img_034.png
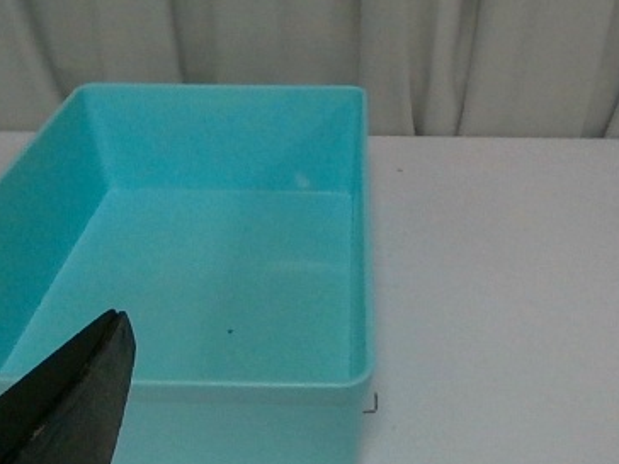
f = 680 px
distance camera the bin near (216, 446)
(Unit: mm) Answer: 326
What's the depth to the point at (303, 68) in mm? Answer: 620
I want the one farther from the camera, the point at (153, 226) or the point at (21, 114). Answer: point at (21, 114)
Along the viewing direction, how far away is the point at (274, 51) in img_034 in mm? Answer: 612
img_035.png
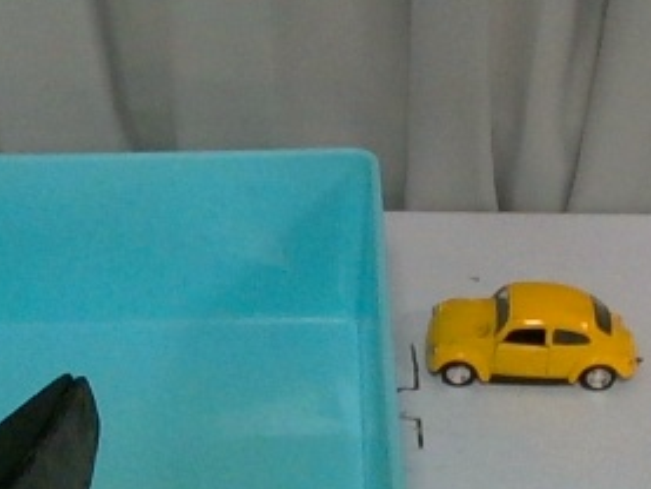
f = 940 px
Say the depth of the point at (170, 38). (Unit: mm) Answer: 528
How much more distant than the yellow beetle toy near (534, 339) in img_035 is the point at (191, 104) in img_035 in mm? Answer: 102
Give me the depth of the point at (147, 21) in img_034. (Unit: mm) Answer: 588
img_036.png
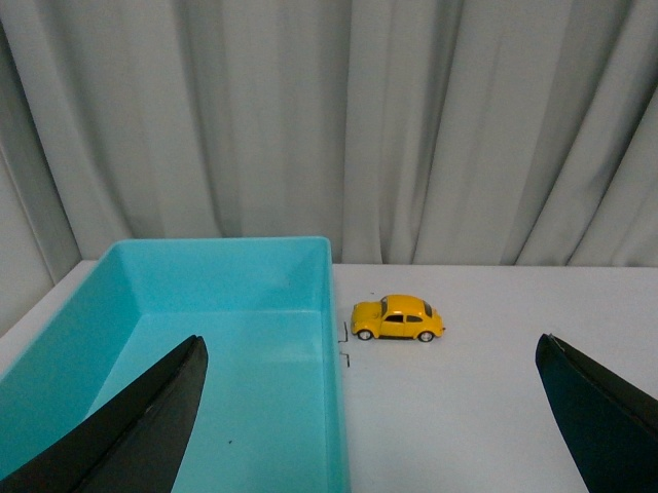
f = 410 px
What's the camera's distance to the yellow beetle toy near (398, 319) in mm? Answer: 452
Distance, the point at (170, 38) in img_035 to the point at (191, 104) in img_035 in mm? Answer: 43
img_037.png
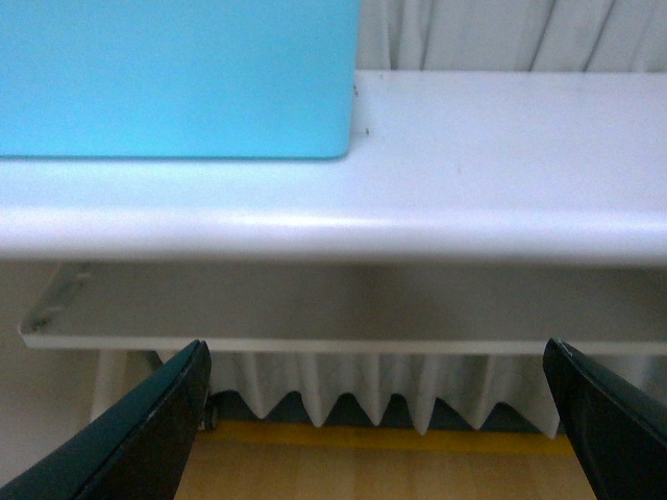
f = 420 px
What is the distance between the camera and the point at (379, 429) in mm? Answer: 926
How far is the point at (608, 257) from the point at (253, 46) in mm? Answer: 227
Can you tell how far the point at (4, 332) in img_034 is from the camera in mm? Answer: 440
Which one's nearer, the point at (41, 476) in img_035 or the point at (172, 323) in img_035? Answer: point at (41, 476) in img_035
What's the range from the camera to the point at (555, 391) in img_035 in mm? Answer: 466
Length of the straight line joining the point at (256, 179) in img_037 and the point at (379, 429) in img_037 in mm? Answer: 815
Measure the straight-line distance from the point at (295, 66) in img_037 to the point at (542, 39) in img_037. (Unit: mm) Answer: 431
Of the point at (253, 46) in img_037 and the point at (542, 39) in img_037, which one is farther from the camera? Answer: point at (542, 39) in img_037
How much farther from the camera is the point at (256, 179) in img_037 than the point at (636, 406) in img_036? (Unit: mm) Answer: 178
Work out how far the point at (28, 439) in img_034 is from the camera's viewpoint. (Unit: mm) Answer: 76
